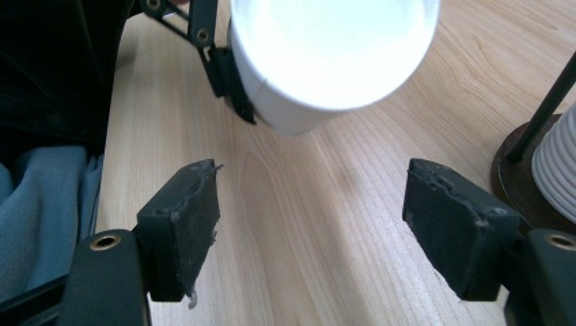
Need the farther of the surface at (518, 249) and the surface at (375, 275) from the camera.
The surface at (375, 275)
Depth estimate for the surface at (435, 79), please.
0.244 m
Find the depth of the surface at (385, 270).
0.167 m
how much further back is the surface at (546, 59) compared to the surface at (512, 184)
0.064 m
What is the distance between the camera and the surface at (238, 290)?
0.176 m
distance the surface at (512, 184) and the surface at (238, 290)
0.173 m
